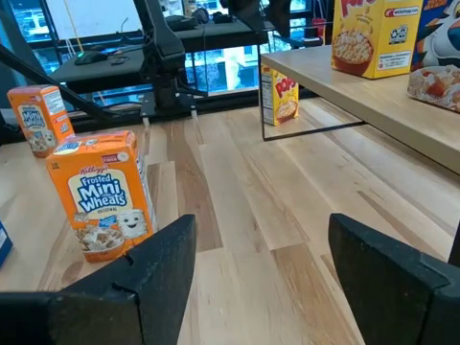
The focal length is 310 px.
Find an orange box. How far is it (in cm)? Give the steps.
Location: (35, 101)
Opposite edges: (21, 126), (64, 108)
Span in the image = √((64 − 21)² + (126 − 108)²) = 47 px
Real span ≈ 8.4 cm
Distance = focal length × real span / span in the image = 310 × 8.4 / 47 = 55.4 cm
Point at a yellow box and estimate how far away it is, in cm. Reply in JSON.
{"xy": [279, 86], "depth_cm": 57.3}
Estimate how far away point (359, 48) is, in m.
0.295
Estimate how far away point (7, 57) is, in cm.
59.1
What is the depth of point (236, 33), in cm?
104.6
